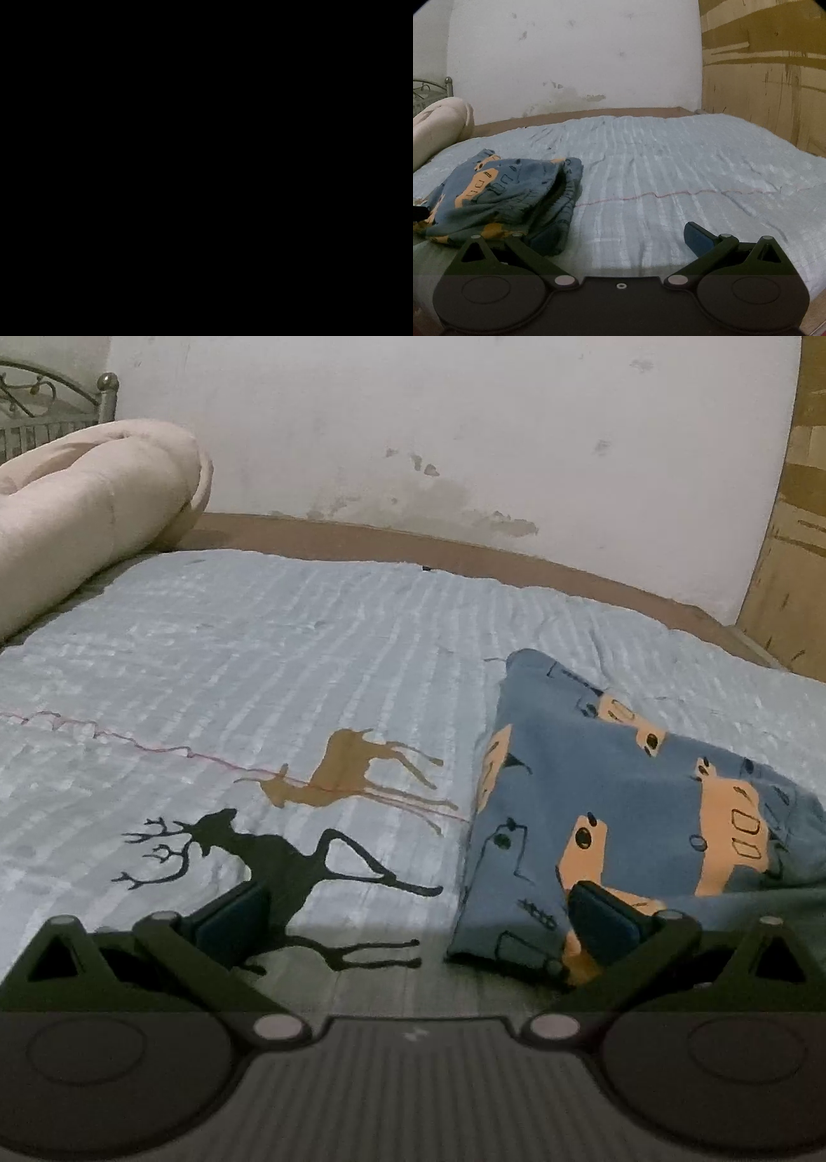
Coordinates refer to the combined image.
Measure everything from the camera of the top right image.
[INFO] the cardboard-covered wall at 769,77 → the point at 648,185 length (mm): 804
[INFO] Euclidean distance the point at 501,93 to the point at 480,224 (mm): 1665
[INFO] the point at 648,185 vs the cardboard-covered wall at 769,77 closest: point at 648,185
